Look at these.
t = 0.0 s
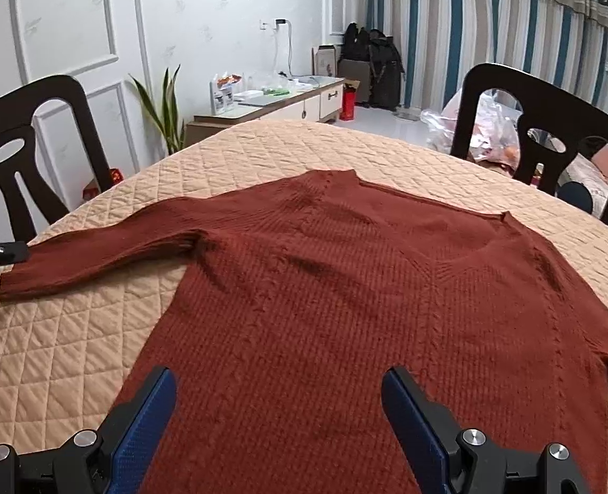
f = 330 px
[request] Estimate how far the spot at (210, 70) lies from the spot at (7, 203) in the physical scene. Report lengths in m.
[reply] 1.587 metres
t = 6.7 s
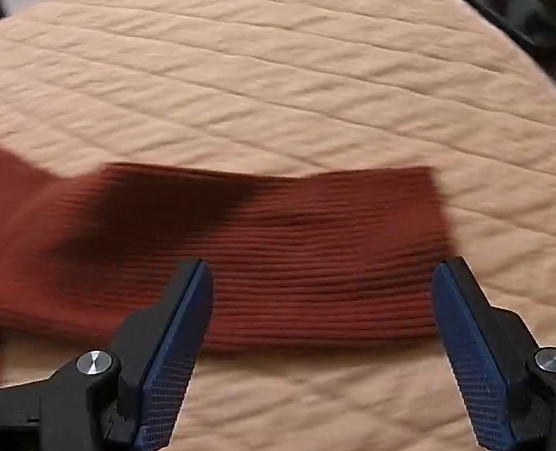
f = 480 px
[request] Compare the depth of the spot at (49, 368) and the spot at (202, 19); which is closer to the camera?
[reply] The spot at (49, 368)
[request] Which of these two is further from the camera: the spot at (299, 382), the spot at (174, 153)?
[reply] The spot at (174, 153)
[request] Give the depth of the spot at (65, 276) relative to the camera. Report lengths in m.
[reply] 0.187 metres
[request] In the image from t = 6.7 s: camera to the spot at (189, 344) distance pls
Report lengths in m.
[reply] 0.102 metres
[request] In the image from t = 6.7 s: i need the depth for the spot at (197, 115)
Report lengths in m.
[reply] 0.243 metres
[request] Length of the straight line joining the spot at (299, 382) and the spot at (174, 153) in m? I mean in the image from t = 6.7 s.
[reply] 0.129 metres
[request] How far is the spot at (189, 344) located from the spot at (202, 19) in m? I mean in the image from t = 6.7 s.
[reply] 0.254 metres
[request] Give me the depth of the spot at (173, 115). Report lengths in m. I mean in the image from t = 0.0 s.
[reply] 1.460 metres
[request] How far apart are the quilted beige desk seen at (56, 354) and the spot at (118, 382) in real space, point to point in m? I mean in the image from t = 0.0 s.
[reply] 0.061 metres
